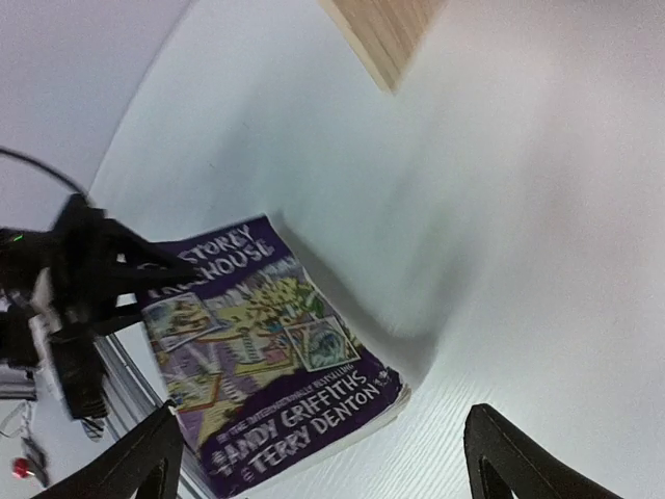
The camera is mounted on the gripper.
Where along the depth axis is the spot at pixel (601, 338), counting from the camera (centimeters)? The depth is 19 cm.
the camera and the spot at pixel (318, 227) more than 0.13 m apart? Yes.
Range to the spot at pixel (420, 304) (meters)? It's about 0.25 m away.
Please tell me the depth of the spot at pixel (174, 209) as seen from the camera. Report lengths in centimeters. The camera is 41 cm from the spot at pixel (174, 209).
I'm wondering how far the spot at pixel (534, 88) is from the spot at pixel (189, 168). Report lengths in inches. Around 15 in, point to point.
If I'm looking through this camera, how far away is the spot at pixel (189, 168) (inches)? Around 16 in.
